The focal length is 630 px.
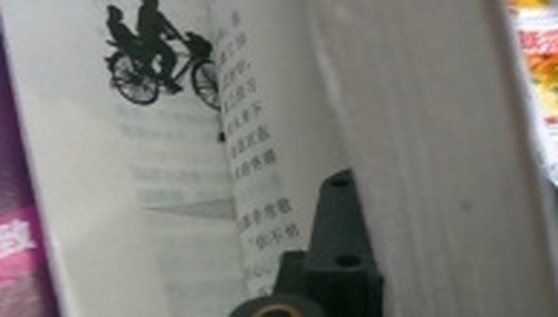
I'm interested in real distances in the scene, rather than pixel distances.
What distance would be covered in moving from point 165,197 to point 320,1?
6.9 centimetres

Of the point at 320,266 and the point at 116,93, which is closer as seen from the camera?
the point at 320,266

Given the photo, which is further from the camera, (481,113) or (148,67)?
(148,67)

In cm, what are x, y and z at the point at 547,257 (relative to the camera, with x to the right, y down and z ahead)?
(2.9, 1.1, 6.4)

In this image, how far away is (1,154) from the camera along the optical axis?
129 millimetres

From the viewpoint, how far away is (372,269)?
0.256ft

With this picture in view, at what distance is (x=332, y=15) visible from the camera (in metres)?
0.085

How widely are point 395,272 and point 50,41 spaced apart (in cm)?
10.4

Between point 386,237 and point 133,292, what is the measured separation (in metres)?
0.064

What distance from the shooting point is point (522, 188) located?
6.7 centimetres

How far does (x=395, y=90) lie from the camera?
0.257 feet

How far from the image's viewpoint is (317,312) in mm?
74

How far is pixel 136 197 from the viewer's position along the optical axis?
13.7 centimetres

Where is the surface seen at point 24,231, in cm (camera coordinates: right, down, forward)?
(-4.6, 1.4, 12.3)

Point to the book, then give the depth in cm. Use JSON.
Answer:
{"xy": [421, 116], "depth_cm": 7.6}

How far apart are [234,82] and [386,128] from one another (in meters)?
0.072

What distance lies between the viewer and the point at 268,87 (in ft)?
0.437

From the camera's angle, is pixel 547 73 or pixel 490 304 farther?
pixel 547 73
